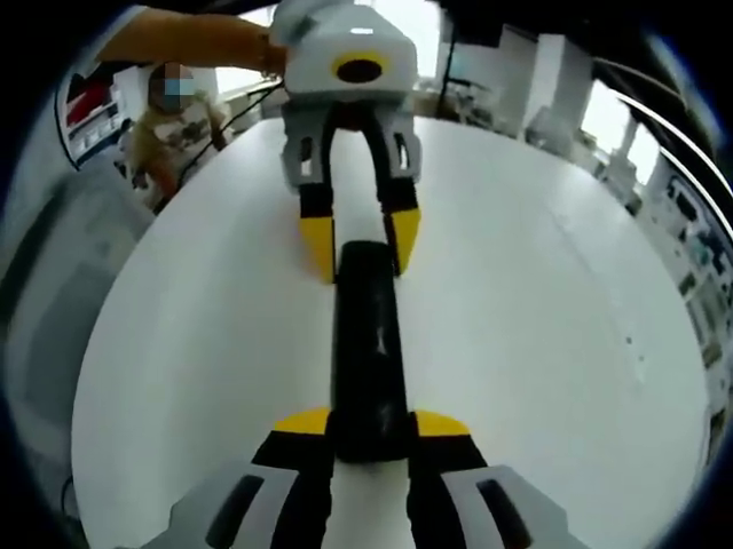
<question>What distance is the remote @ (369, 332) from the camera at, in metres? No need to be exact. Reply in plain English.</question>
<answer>0.13m or so.</answer>
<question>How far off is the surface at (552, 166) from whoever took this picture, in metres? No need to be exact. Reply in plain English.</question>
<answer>About 0.45m from the camera.</answer>
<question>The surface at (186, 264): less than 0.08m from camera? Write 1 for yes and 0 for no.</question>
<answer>0</answer>
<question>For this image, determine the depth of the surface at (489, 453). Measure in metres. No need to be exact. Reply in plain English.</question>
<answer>Its depth is about 0.11m.</answer>
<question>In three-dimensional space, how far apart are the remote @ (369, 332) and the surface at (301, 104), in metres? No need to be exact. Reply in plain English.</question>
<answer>~0.15m</answer>
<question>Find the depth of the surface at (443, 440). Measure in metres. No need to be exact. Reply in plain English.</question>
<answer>0.08m.</answer>
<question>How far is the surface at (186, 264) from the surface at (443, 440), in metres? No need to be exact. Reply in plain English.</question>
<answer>Straight line: 0.25m.</answer>
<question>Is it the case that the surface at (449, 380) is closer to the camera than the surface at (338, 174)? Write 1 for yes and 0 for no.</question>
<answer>1</answer>
